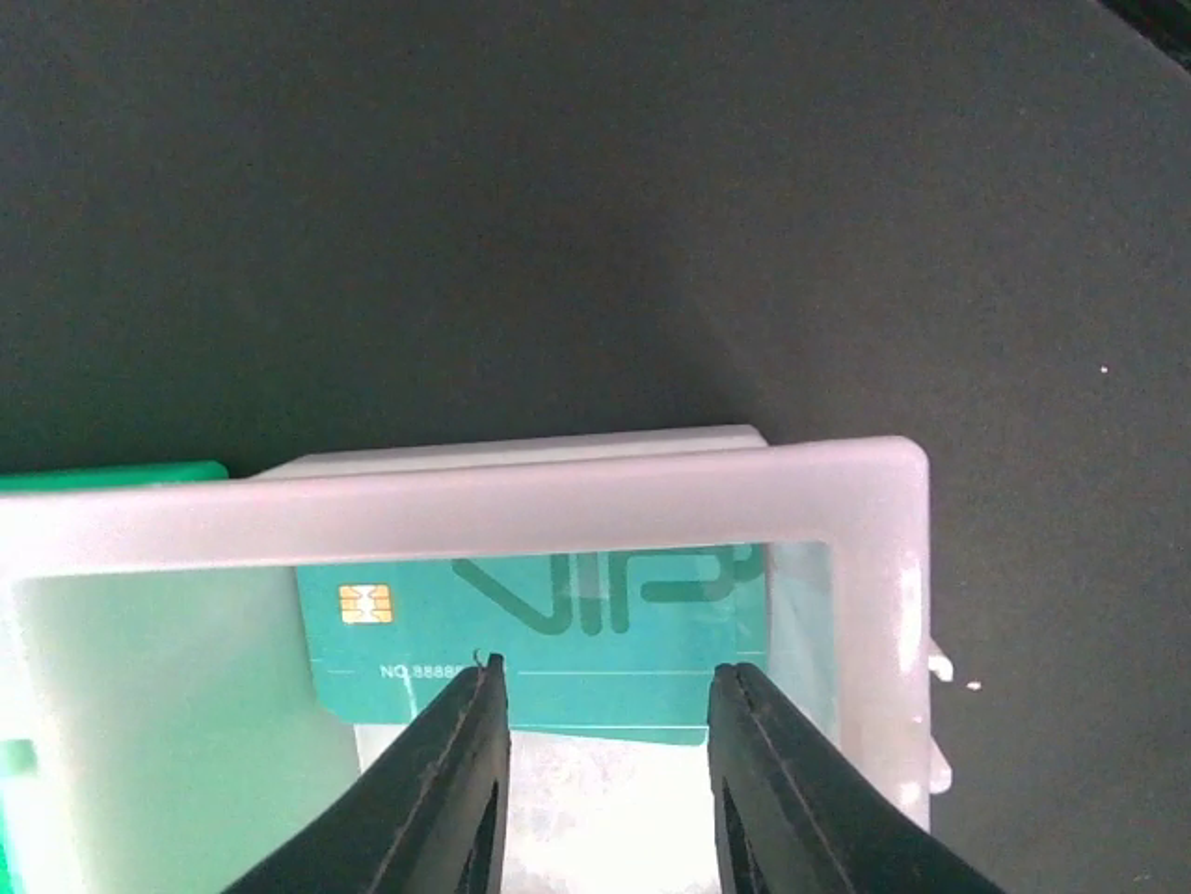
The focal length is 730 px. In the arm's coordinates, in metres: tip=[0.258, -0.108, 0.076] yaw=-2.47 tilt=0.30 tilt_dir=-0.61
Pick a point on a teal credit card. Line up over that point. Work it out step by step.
Teal credit card: at (615, 641)
Where the gripper would land: (629, 575)
Gap right in the picture ~ -0.003 m
Gap up in the picture ~ -0.014 m
Picture right, in the arm's axes = (cos(yaw), sin(yaw)) = (cos(-2.47), sin(-2.47)) = (-0.783, -0.622)
Picture up, in the arm's axes = (-sin(yaw), cos(yaw)) = (0.622, -0.783)
Move = gap right * picture right + gap up * picture up = -0.003 * (-0.783, -0.622) + (-0.014) * (0.622, -0.783) = (-0.006, 0.013) m
New position = tip + move = (0.258, -0.108) + (-0.006, 0.013) = (0.252, -0.095) m
Distance to move = sqrt((-0.006)**2 + 0.013**2) = 0.014 m
Lined up before the move (within 0.02 m)? 0.014 < 0.02, so yes
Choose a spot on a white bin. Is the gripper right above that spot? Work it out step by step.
White bin: at (155, 665)
Where the gripper would land: (629, 575)
Gap right in the picture ~ -0.072 m
Gap up in the picture ~ -0.003 m
Picture right, in the arm's axes = (cos(yaw), sin(yaw)) = (cos(-2.47), sin(-2.47)) = (-0.783, -0.622)
Picture up, in the arm's axes = (-sin(yaw), cos(yaw)) = (0.622, -0.783)
Move = gap right * picture right + gap up * picture up = -0.072 * (-0.783, -0.622) + (-0.003) * (0.622, -0.783) = (0.055, 0.047) m
New position = tip + move = (0.258, -0.108) + (0.055, 0.047) = (0.313, -0.061) m
Distance to move = sqrt(0.055**2 + 0.047**2) = 0.072 m
Lined up (within 0.02 m)? 0.072 >= 0.02, so no
